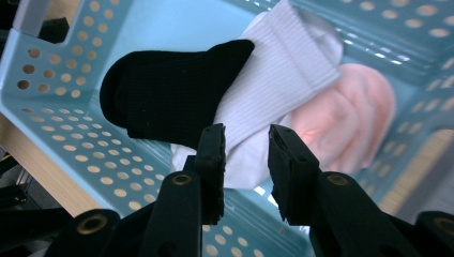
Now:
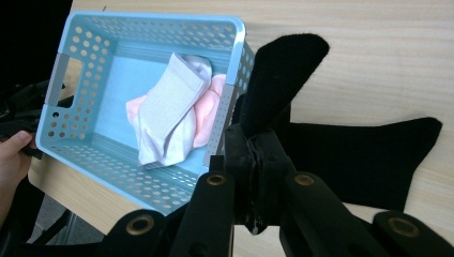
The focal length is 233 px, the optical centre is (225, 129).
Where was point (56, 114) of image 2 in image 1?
[35, 51]
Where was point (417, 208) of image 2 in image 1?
out of view
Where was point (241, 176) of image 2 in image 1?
on the gripper
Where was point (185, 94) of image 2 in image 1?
[289, 85]
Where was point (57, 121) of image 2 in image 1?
[36, 65]
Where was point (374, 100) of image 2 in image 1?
out of view
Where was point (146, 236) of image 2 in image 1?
on the gripper
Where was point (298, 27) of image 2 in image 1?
out of view
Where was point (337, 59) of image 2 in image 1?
out of view
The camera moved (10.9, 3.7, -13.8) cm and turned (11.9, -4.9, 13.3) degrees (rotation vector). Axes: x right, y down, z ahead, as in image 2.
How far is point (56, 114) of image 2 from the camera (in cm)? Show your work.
In image 1: (35, 51)
Lens distortion: small
Corrected for the turn = (35, 51) rotated by (-11.9, 4.9, -13.3) degrees = (64, 144)
Disparity in y = 144 − 114 = 30 px
Pixels from centre = 144 − 129 = 15 px
Depth = (focal length × move down − pixels from centre × move ahead) / disparity = (233 × 3.7 − 15 × (-13.8)) / 30 = (862.1 − (-207)) / 30 = 1069.1 / 30 = 35.6 cm
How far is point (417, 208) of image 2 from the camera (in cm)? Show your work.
In image 1: out of view, so can't triangulate
Depth by eye ≈ 21.6 cm
